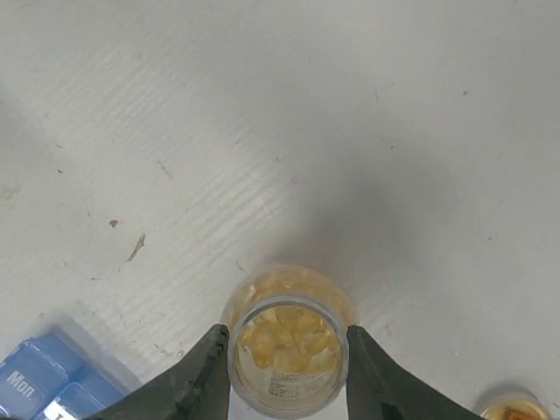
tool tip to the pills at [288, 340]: 8 millimeters
